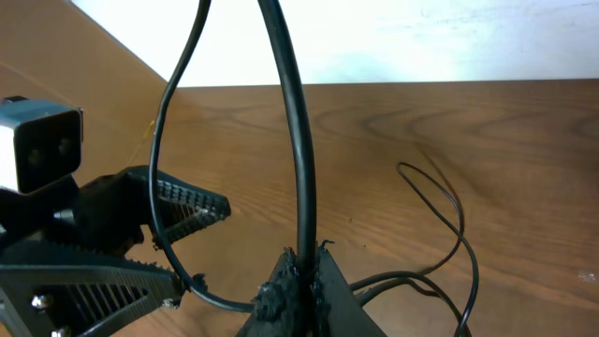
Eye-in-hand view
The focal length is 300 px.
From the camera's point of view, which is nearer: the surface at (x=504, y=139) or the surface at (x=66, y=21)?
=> the surface at (x=504, y=139)
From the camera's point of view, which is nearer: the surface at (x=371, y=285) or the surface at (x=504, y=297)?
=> the surface at (x=504, y=297)
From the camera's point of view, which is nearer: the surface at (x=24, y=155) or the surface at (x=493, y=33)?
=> the surface at (x=24, y=155)
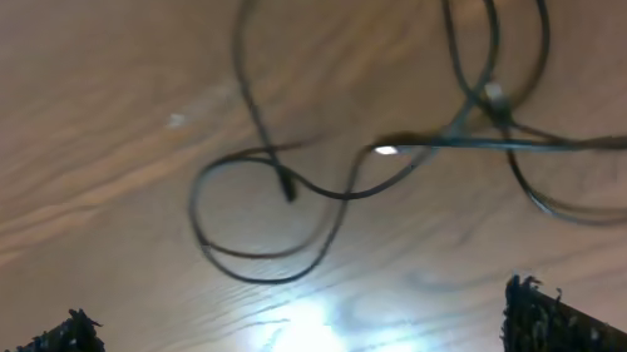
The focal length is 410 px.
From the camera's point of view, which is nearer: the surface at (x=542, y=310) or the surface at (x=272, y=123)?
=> the surface at (x=542, y=310)
